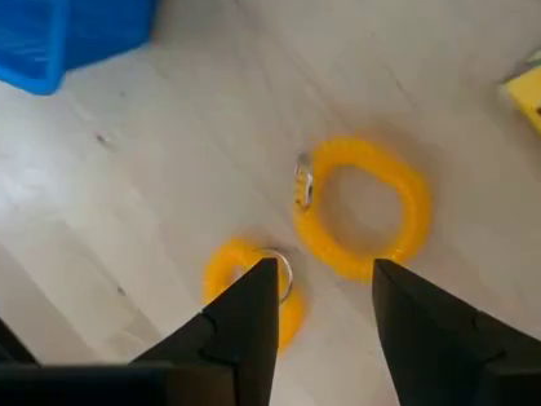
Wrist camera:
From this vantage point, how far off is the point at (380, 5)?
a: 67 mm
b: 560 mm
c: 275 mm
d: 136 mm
d
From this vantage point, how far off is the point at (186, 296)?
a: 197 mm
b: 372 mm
a
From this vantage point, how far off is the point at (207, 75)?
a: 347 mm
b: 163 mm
b
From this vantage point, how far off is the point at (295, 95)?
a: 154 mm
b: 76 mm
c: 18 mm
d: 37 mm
a
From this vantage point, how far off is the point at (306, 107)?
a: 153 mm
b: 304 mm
a
